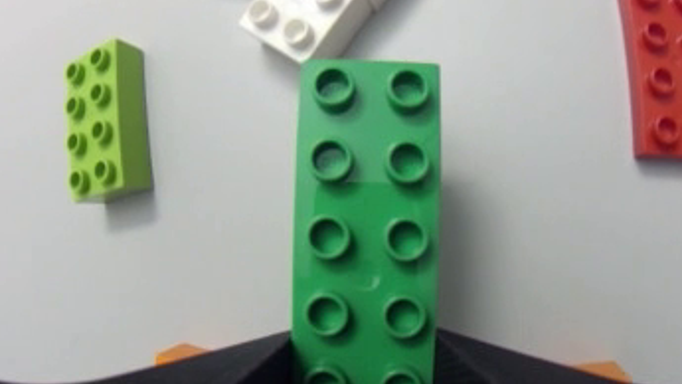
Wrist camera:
Query: Order the spot at (56,325) and the spot at (562,68) by distance to the camera: which is closest?
Result: The spot at (562,68).
Query: Looking at this photo, would you say the spot at (127,131) is nearer to the camera than the spot at (0,321)?
Result: Yes.
Query: Is the spot at (20,218) located more distant from the camera compared to the spot at (412,198)?
Result: Yes.
Query: Tell me how far into the scene the spot at (93,179) sits, measured from the camera. A rough figure will do. Spell it out.
Result: Sixteen centimetres.
